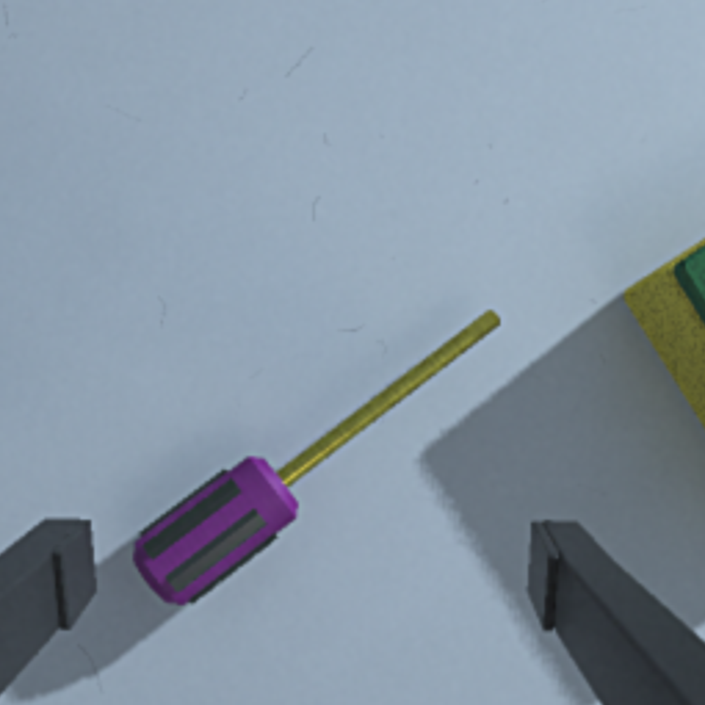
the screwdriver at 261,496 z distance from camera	21.2 cm
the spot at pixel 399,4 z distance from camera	26.2 cm
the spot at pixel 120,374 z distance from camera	23.5 cm
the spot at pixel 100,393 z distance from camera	23.3 cm
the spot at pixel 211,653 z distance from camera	22.5 cm
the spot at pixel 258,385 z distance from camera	23.9 cm
